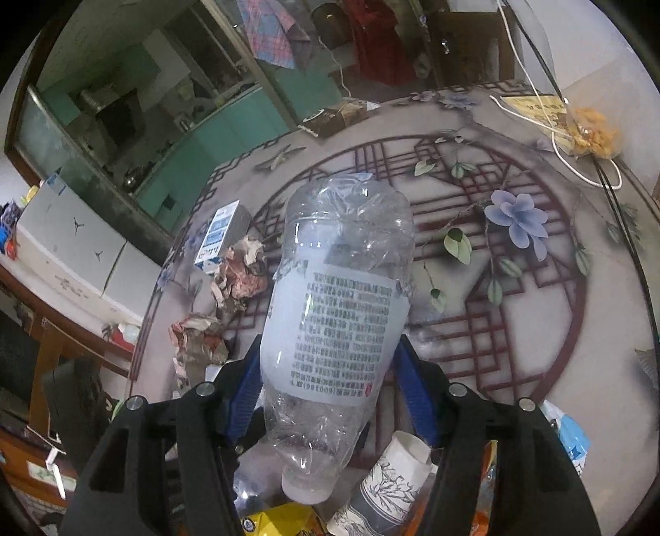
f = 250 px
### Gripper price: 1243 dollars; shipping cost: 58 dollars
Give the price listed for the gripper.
The gripper's listed price is 1243 dollars.

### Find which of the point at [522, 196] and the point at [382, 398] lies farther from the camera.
the point at [522, 196]

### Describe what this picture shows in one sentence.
A black gripper holds a clear plastic bottle with a white label over a flower-patterned table scattered with wrappers, a small box and a paper cup, with a kitchen and a white fridge in the background.

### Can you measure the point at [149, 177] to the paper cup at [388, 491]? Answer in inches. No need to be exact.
94 inches

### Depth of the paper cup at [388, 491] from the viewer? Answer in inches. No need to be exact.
4 inches

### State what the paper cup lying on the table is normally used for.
It is normally used for holding drinks.

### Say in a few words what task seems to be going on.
Picking up an empty plastic bottle.

